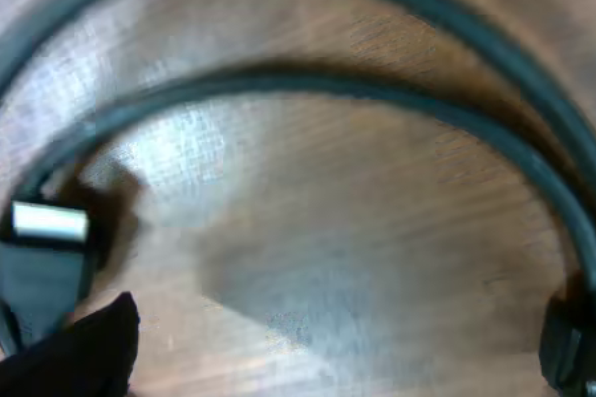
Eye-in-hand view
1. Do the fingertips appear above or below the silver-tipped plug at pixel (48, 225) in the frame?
below
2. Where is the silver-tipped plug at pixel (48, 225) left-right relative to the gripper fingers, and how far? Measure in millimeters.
69 mm left
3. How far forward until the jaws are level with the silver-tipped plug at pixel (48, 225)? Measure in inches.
0.5 in
